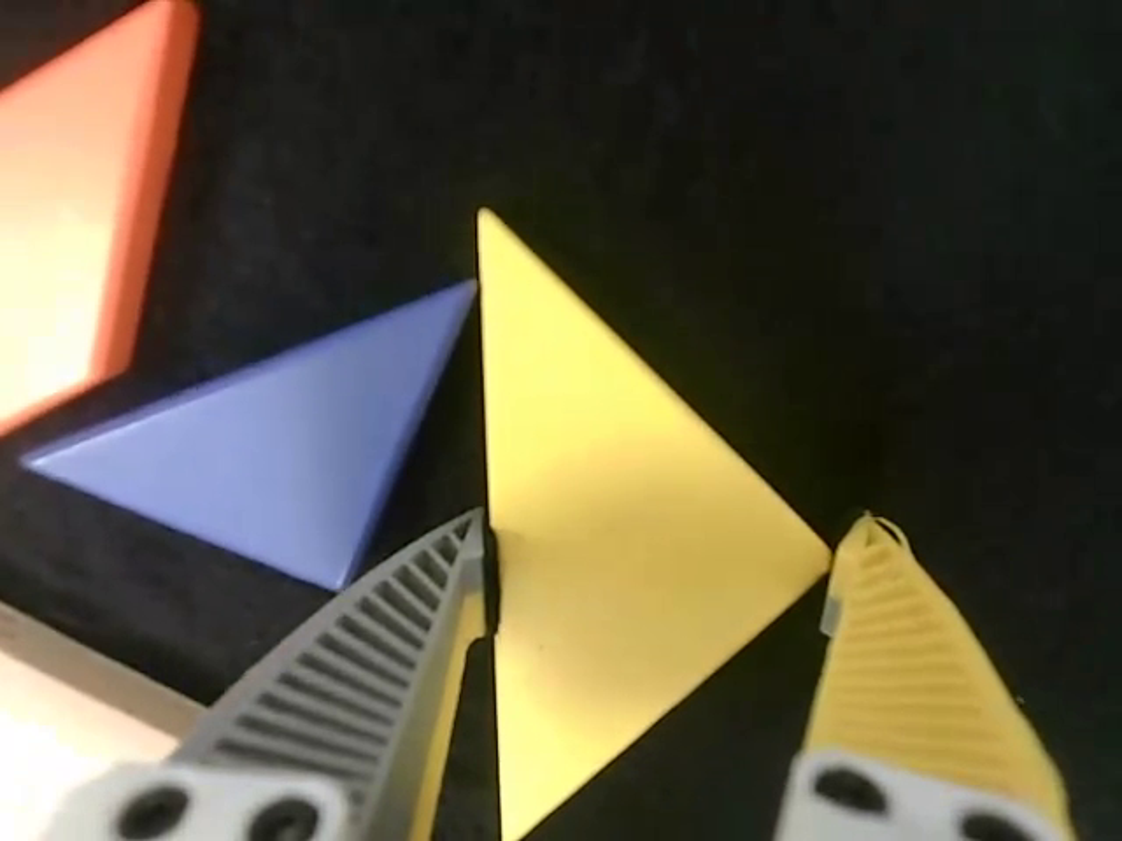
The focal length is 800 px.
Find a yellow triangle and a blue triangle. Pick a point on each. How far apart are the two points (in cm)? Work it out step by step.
Yellow triangle: pixel (649, 551), depth ≈ 11.8 cm
Blue triangle: pixel (270, 463), depth ≈ 11.4 cm
Difference in the image plane ≈ 5.6 cm
Depth difference = 11.8 − 11.4 = 0.4 cm
Distance = √(difference in the image plane² + depth difference²) = √(5.6² + 0.4²) = 5.6 cm
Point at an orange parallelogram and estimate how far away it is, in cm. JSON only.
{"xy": [88, 123], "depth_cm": 10.0}
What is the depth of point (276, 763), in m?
0.078
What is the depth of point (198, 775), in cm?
7.3
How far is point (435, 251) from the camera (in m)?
0.109
